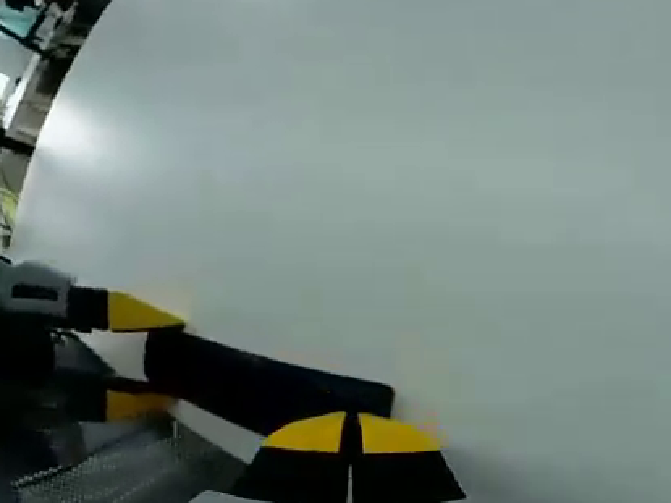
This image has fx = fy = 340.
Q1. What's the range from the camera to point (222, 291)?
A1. about 7 in

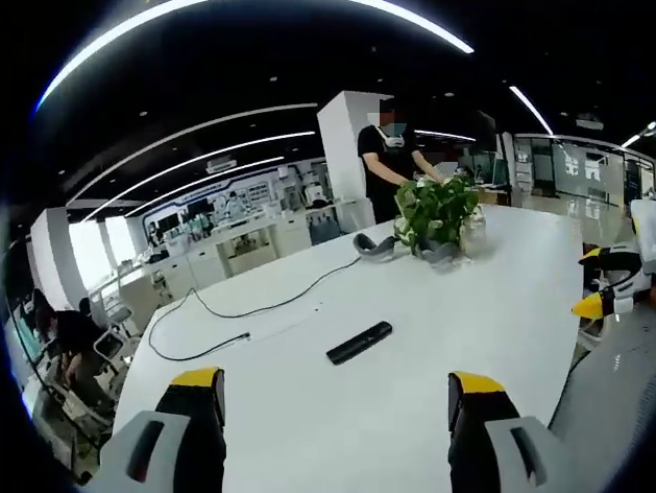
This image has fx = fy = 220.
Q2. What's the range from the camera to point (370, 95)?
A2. about 108 in

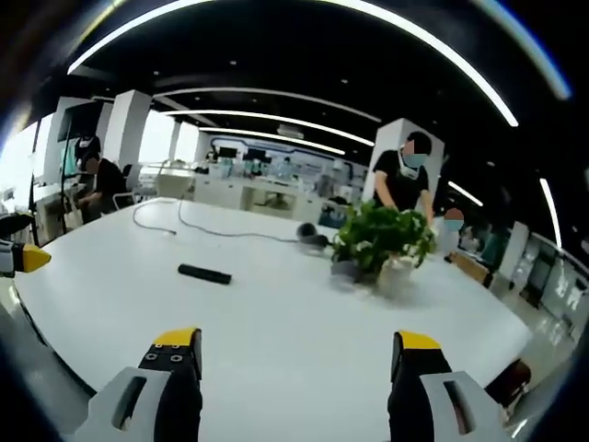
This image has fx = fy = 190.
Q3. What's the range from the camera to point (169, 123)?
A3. about 143 in

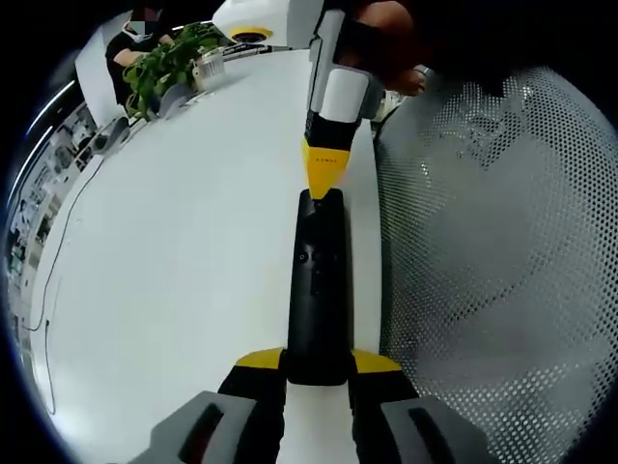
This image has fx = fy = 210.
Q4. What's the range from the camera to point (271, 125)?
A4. about 10 in

